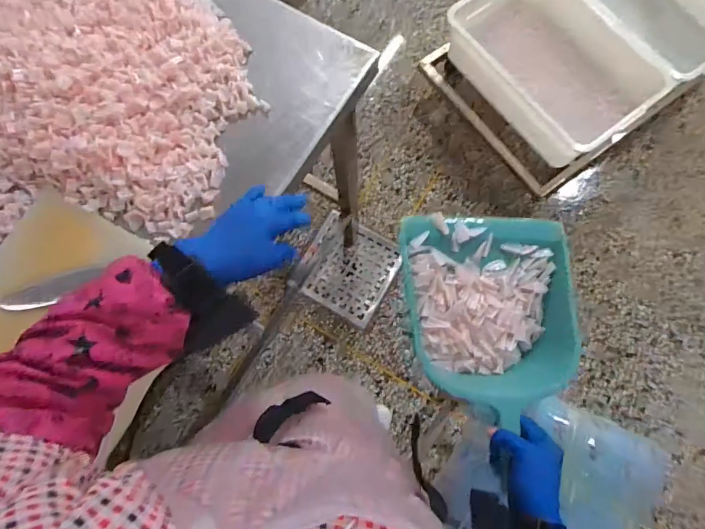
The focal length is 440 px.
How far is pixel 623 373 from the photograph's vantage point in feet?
4.33

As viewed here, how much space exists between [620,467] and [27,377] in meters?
0.75

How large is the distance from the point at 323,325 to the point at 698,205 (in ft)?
4.16

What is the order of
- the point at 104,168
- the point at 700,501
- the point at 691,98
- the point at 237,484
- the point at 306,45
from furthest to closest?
the point at 691,98 > the point at 700,501 > the point at 306,45 > the point at 104,168 > the point at 237,484

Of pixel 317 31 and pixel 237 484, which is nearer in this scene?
pixel 237 484

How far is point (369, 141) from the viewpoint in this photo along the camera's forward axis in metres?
1.52

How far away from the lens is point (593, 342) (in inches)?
52.91

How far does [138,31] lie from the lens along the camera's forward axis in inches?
24.00

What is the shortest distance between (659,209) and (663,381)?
548 mm

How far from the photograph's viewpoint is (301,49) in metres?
0.64

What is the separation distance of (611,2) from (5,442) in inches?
82.48

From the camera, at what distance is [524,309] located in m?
0.60

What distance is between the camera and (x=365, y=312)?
1381 mm

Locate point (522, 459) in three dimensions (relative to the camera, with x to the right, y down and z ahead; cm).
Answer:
(18.3, 20.8, 46.8)

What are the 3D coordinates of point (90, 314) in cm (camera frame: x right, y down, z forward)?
(-20.4, 3.9, 34.1)

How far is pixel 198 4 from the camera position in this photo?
63.9cm

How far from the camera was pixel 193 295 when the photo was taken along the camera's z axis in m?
0.39

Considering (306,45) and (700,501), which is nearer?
(306,45)

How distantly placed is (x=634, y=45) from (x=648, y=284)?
71.9 cm

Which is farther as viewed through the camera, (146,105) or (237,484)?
(146,105)

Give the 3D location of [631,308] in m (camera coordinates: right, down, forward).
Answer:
(0.874, 0.138, 1.364)

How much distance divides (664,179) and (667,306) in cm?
42.5

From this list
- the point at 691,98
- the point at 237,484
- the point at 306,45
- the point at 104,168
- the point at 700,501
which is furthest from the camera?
the point at 691,98
